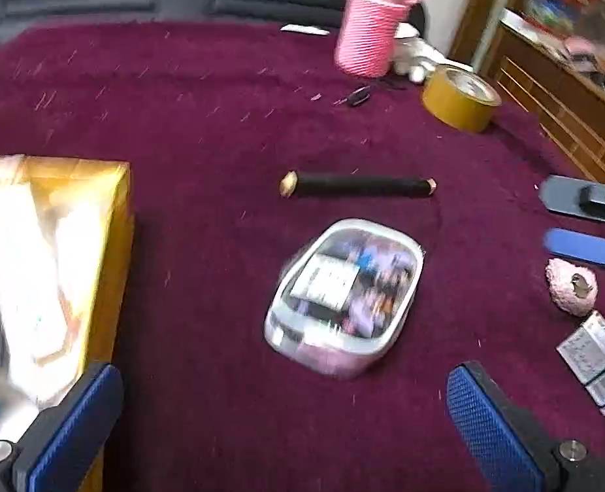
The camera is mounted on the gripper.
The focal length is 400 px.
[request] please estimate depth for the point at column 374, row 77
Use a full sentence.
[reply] By my estimate, the point at column 374, row 77 is 21.3 in from the camera.
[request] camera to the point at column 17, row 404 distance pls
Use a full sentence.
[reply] From where the picture was taken, the point at column 17, row 404 is about 5.9 in away.
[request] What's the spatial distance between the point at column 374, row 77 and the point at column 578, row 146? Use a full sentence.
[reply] The point at column 374, row 77 and the point at column 578, row 146 sit about 31.2 in from each other.
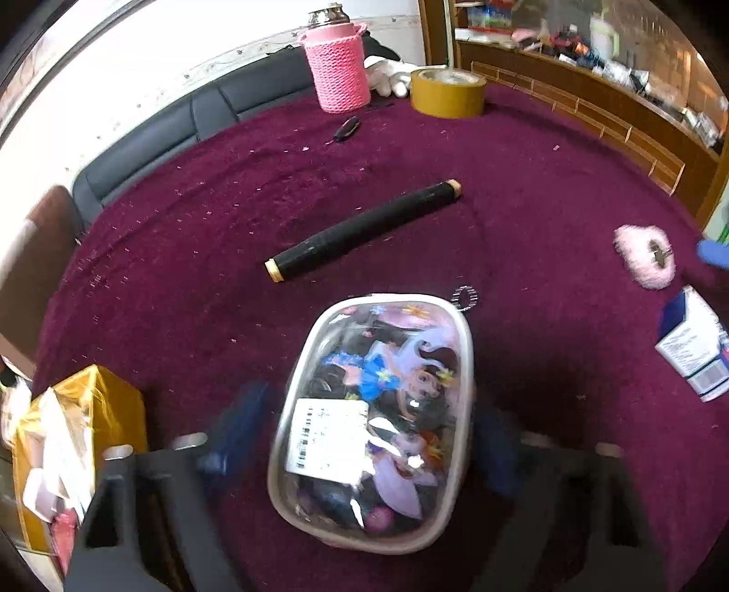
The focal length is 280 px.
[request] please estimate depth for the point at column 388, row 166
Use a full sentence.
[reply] By my estimate, the point at column 388, row 166 is 9.0 in from the camera.
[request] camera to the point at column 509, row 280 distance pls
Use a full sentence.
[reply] From where the picture was taken, the point at column 509, row 280 is about 5.7 in away.
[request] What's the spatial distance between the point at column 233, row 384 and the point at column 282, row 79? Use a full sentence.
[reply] The point at column 233, row 384 and the point at column 282, row 79 sit about 53.5 in from each other.
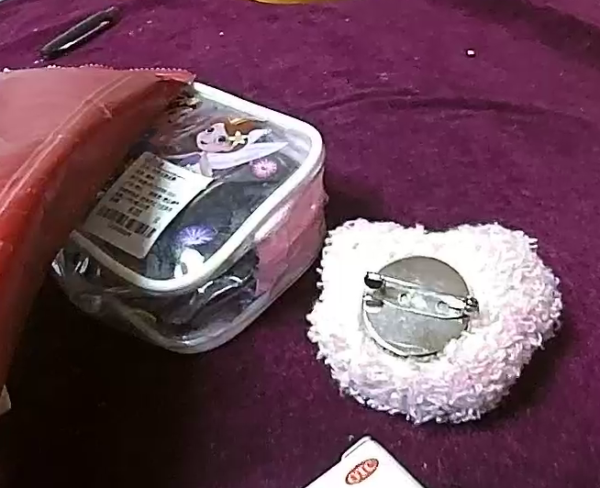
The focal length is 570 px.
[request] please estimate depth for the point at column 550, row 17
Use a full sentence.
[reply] By my estimate, the point at column 550, row 17 is 10.9 in from the camera.
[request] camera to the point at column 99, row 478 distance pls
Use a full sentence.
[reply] From where the picture was taken, the point at column 99, row 478 is about 4.7 in away.
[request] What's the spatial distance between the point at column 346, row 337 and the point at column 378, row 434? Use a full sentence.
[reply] The point at column 346, row 337 and the point at column 378, row 434 sit about 1.0 in from each other.
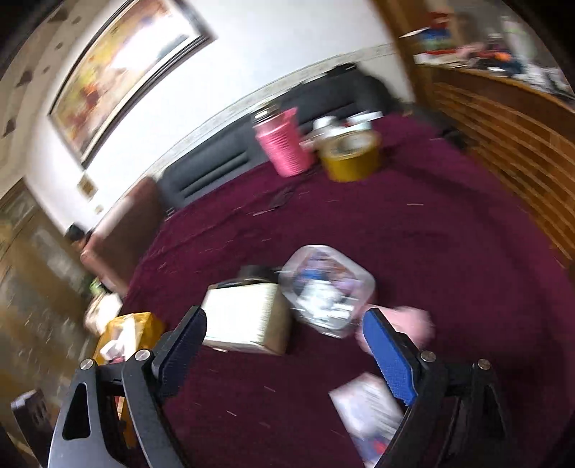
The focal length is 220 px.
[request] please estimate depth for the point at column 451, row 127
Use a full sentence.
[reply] By my estimate, the point at column 451, row 127 is 27.5 in from the camera.
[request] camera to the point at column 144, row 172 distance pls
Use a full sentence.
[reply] From where the picture was taken, the point at column 144, row 172 is about 65.5 in away.
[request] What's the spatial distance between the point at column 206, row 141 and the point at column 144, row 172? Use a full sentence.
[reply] The point at column 206, row 141 and the point at column 144, row 172 sit about 30.4 in from each other.
